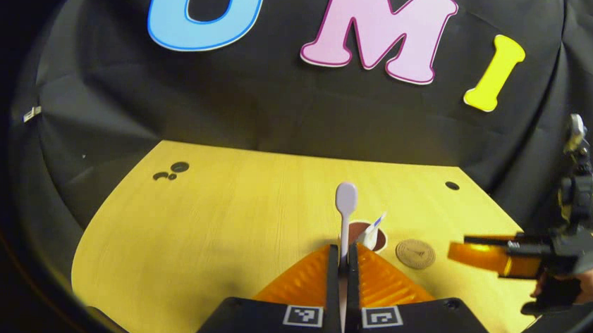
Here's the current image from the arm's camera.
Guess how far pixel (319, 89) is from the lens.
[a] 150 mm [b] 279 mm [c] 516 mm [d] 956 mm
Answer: [c] 516 mm
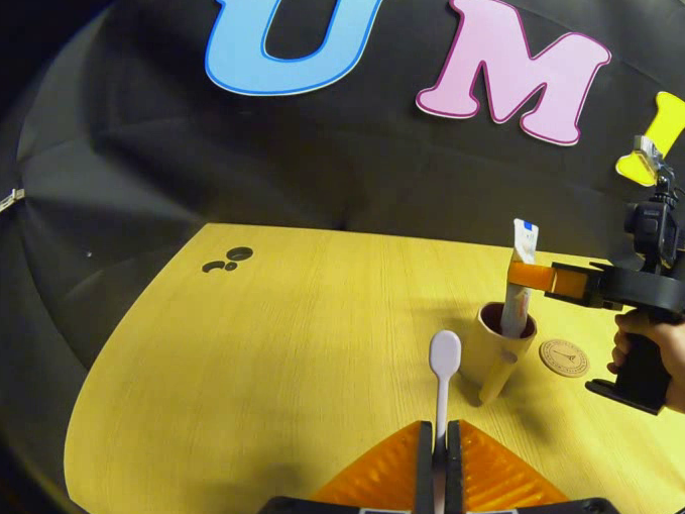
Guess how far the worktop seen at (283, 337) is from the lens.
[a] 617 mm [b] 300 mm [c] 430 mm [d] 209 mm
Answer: [c] 430 mm
